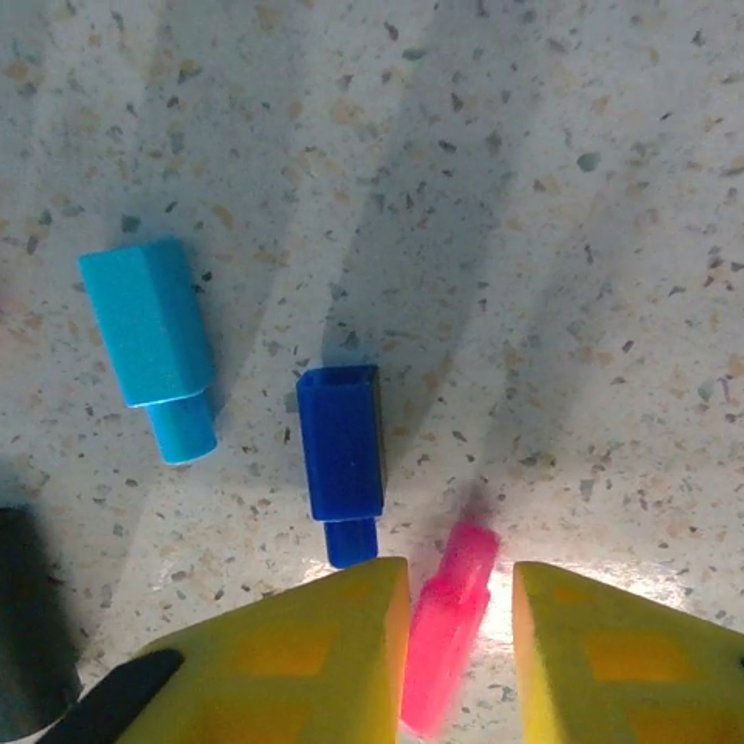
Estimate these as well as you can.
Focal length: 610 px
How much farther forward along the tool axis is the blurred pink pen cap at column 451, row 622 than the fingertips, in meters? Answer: 0.008
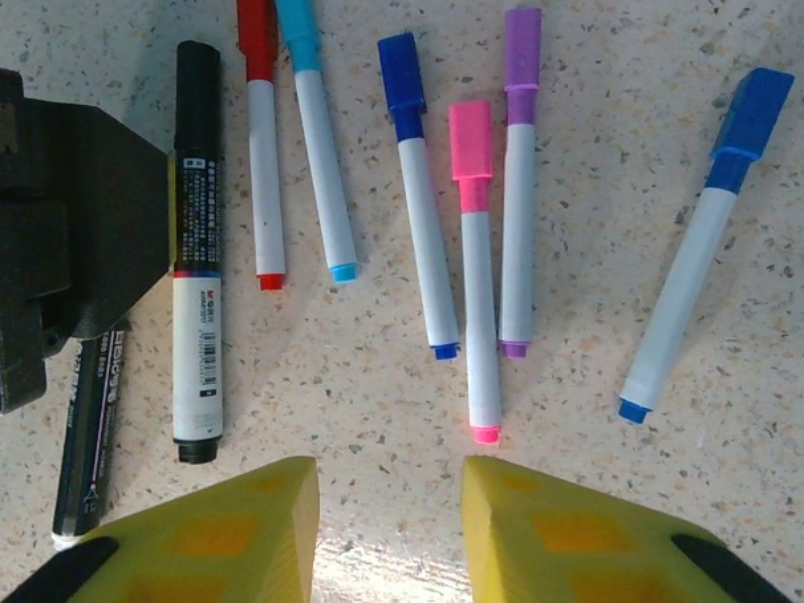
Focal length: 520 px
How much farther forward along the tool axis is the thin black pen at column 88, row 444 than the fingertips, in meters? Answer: 0.074
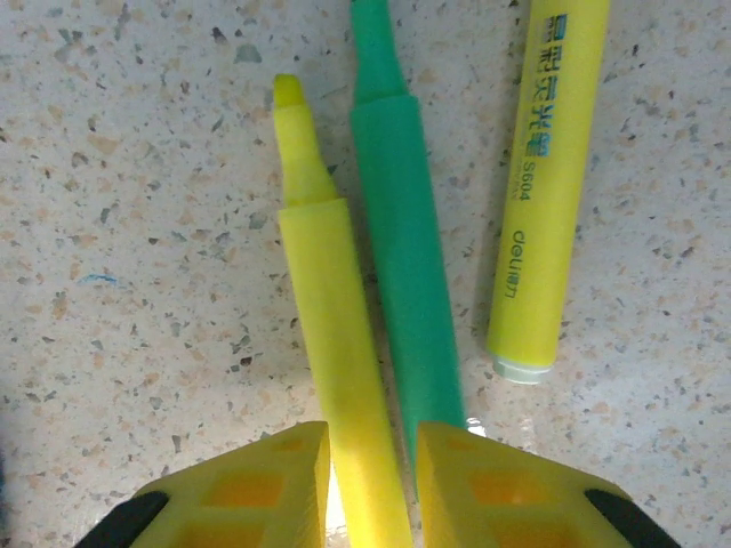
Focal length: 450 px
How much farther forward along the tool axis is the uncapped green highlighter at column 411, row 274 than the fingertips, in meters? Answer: 0.015
